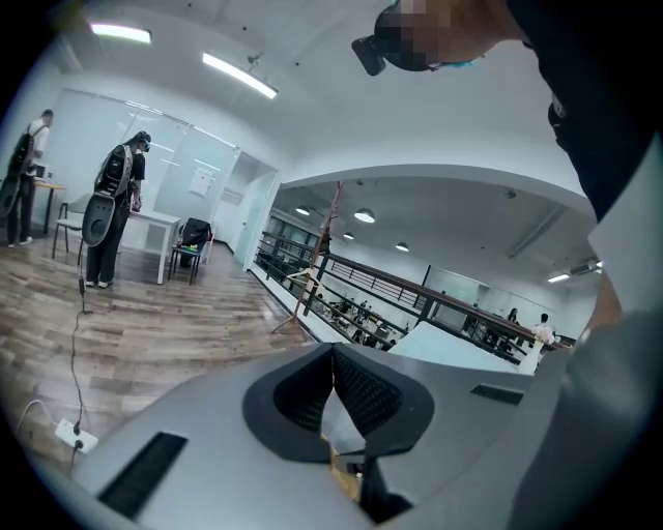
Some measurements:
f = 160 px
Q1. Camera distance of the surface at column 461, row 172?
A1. 3.5 ft

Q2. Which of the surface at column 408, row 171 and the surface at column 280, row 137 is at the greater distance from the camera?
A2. the surface at column 280, row 137

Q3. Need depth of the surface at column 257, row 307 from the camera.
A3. 6.3 ft

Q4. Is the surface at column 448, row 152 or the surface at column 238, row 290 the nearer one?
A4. the surface at column 448, row 152

